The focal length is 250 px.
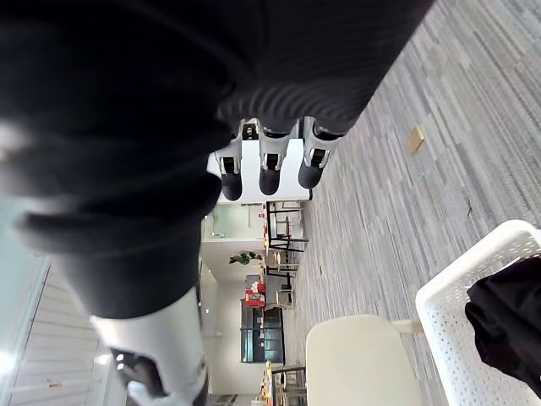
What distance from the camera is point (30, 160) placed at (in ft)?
0.146

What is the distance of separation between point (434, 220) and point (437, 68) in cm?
69.2

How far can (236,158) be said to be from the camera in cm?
12.8

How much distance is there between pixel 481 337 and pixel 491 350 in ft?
0.063

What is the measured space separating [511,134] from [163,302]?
1131 millimetres

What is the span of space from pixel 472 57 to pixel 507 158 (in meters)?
0.415

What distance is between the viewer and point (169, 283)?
6.6cm

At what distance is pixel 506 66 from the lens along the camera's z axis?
78.9 centimetres

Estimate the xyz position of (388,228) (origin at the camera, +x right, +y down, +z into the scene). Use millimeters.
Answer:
(854, 103, 1725)

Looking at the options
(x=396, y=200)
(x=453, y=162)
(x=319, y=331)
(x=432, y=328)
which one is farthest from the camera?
(x=396, y=200)

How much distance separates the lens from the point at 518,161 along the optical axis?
778 millimetres

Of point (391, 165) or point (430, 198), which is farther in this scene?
point (391, 165)

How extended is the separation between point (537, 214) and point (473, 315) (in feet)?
2.075

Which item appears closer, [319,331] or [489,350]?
[489,350]

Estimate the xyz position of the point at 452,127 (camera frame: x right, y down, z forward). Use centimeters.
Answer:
(80.2, -36.4, 106.7)

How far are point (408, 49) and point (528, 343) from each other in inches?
62.34

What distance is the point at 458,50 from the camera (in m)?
0.993

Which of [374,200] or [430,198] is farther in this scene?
[374,200]

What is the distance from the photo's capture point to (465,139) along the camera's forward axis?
3.275ft

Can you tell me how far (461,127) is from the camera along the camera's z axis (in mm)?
1016

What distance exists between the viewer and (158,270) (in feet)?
0.208

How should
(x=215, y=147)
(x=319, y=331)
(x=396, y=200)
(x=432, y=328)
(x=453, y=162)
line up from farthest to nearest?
(x=396, y=200) > (x=453, y=162) > (x=319, y=331) > (x=432, y=328) > (x=215, y=147)

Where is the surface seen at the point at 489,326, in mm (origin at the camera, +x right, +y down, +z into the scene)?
(310, 153, 343)
